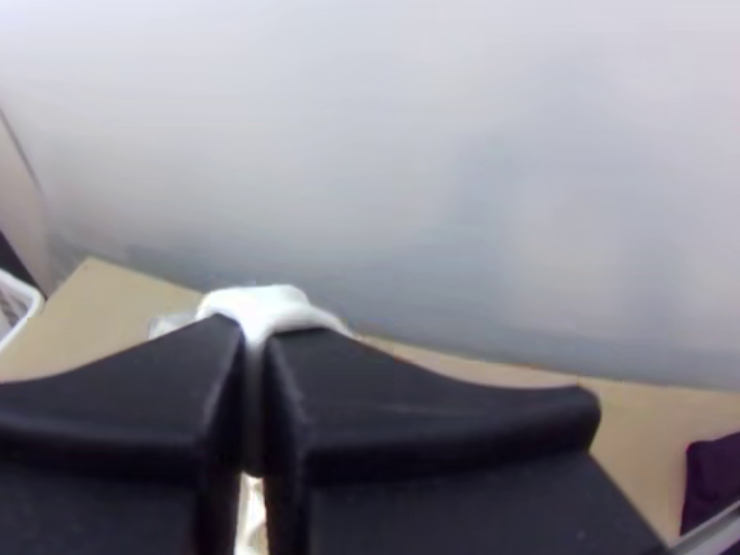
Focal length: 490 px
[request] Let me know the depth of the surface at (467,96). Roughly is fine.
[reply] 0.50m
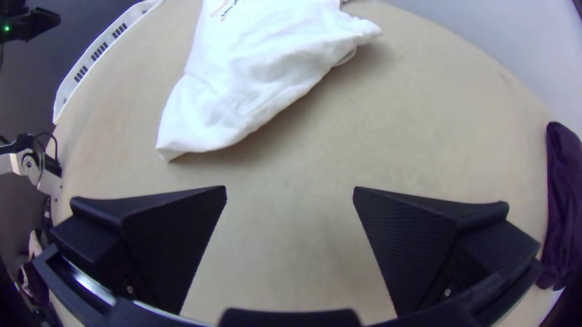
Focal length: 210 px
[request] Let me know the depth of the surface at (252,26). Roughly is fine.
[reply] 0.19m
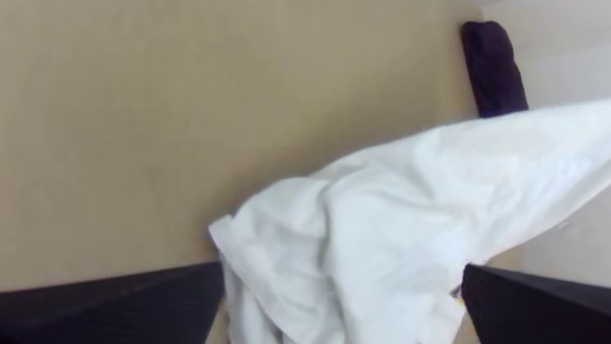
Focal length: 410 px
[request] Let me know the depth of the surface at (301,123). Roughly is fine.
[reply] 0.38m
